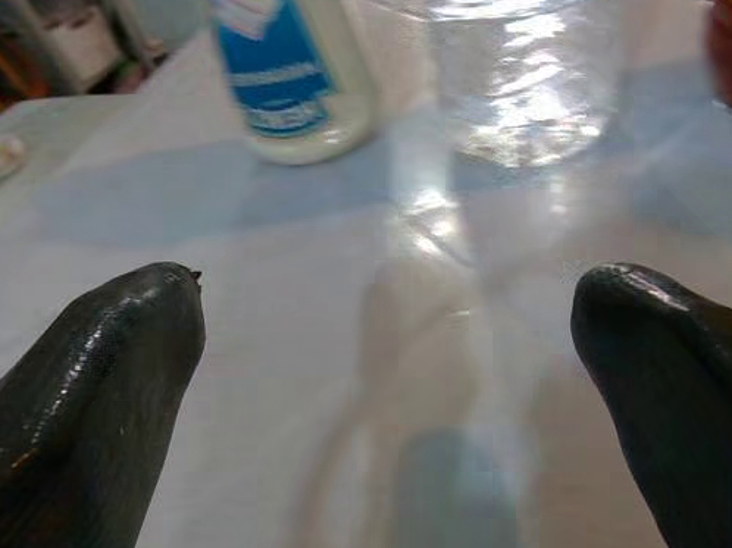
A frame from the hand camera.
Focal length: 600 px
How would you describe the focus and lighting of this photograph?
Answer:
The photograph is somewhat blurry, with bright reflections on the clear object and the glossy surface.
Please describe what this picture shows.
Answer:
Two dark gripper fingers extend over a pale, glossy surface, with a whitish bottle bearing a blue label and a clear container standing beyond them.
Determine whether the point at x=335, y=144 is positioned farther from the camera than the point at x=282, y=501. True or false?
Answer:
True
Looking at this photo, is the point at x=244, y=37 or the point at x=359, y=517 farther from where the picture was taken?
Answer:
The point at x=244, y=37
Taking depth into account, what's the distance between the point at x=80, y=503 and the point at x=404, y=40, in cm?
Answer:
Approximately 29.7 centimetres
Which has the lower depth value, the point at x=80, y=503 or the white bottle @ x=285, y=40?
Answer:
The point at x=80, y=503
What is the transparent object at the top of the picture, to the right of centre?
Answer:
A clear container, only partly visible
